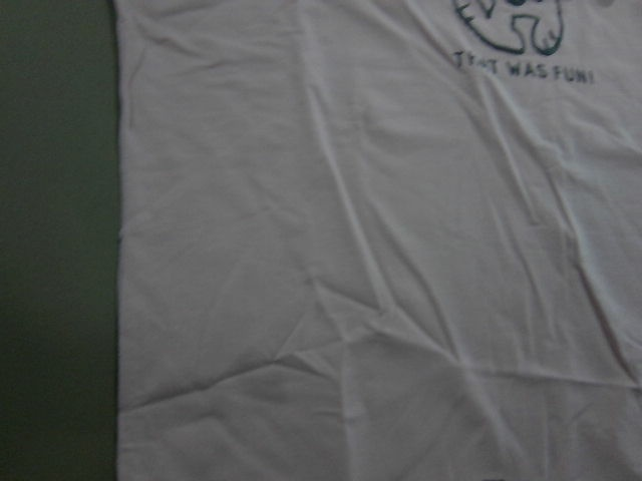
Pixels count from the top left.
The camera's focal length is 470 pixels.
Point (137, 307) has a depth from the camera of 21.9 centimeters.
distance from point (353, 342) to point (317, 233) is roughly 6.0 centimeters
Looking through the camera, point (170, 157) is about 23.7 centimeters away.
